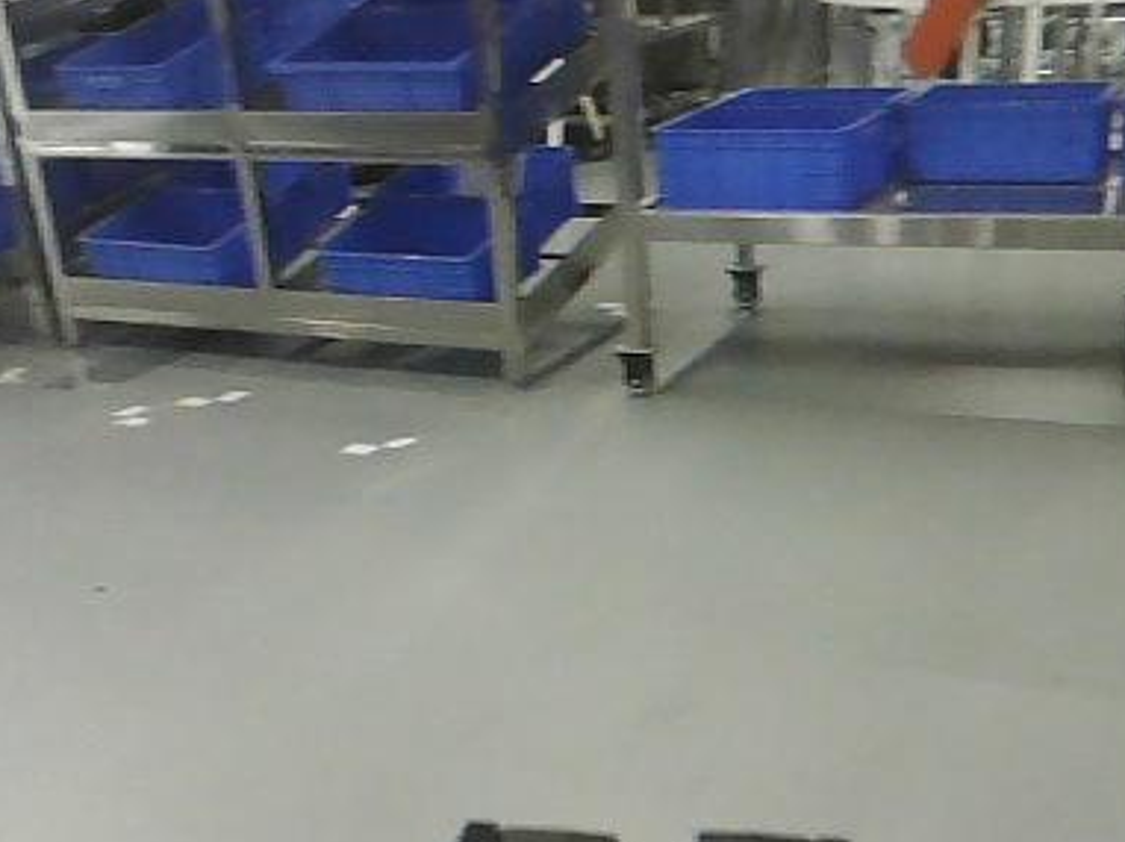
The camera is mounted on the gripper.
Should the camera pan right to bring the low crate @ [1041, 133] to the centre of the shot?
yes
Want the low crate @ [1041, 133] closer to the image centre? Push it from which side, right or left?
right
